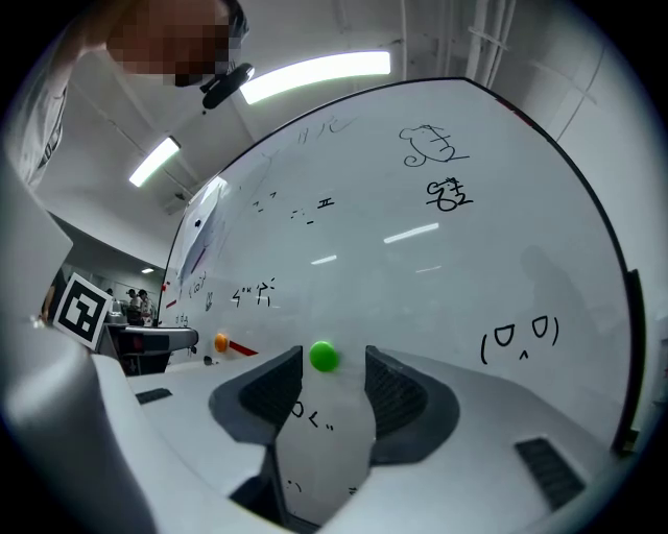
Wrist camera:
**Question:** Distance of the green magnet at column 324, row 357 from the lens? [cm]
**Answer:** 13.7

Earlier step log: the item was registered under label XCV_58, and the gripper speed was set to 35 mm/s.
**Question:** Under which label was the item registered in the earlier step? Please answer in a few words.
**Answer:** Label XCV_58

**Question:** How far is the point at column 374, row 221 from where the picture was taken? [cm]
**Answer:** 16.5

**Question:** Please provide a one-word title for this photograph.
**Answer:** Whiteboard

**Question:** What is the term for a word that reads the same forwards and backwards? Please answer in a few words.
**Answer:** A palindrome

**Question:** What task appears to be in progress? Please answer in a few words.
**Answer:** Gripping a magnet on a whiteboard

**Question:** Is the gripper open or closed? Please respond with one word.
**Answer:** Open

